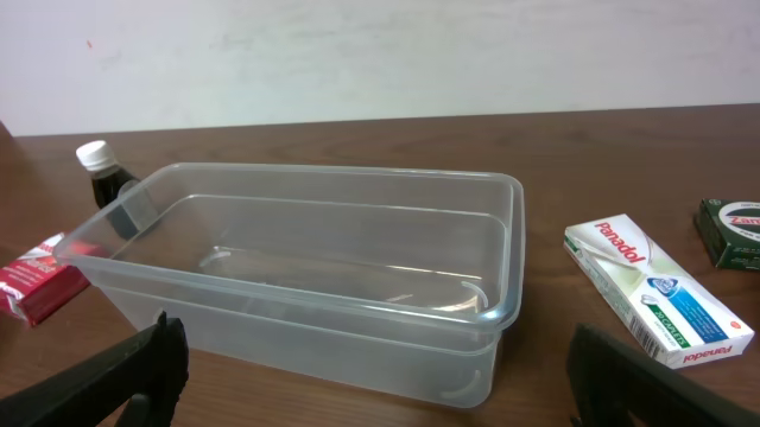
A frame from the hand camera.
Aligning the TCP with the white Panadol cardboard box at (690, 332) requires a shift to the right.
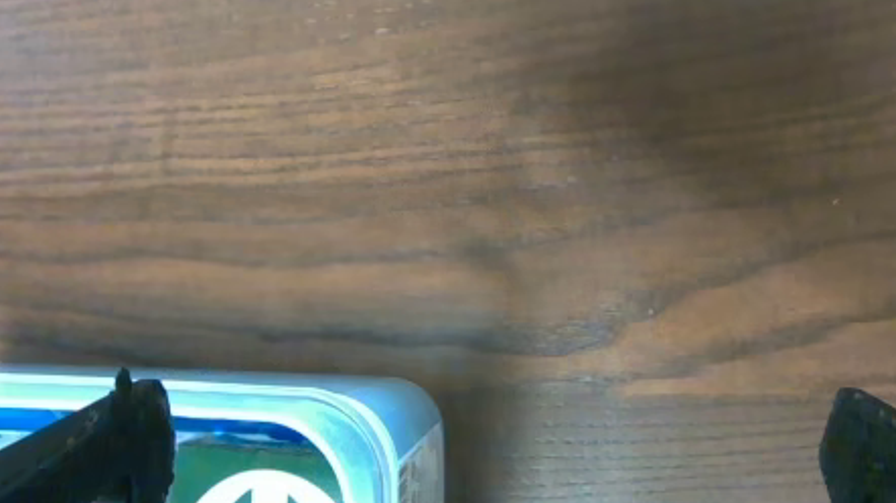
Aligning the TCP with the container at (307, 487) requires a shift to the left.
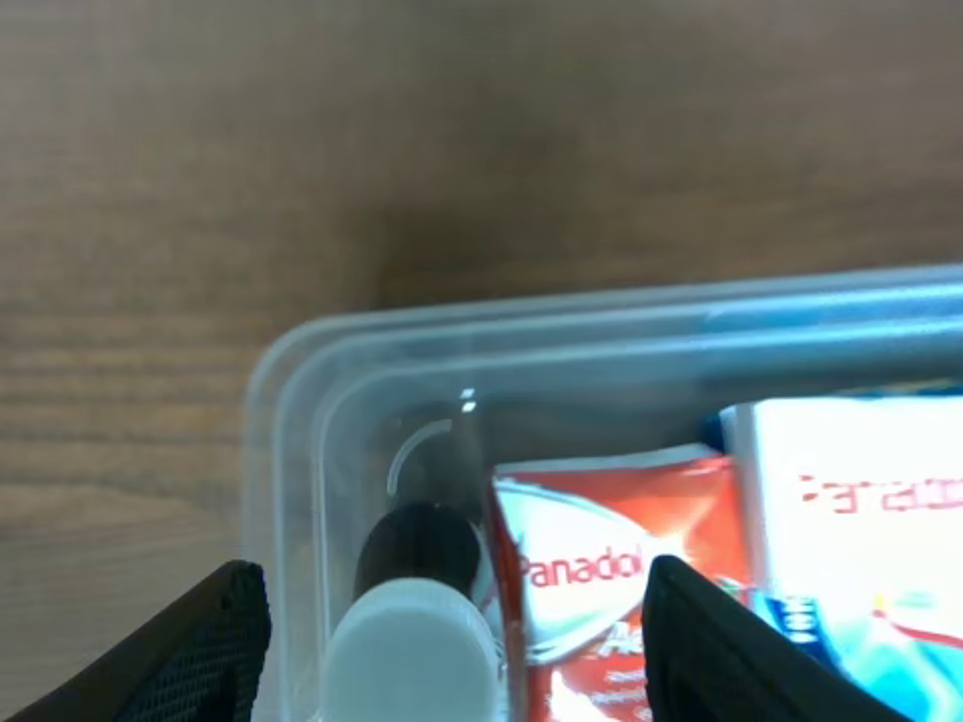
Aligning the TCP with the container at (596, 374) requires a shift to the right.
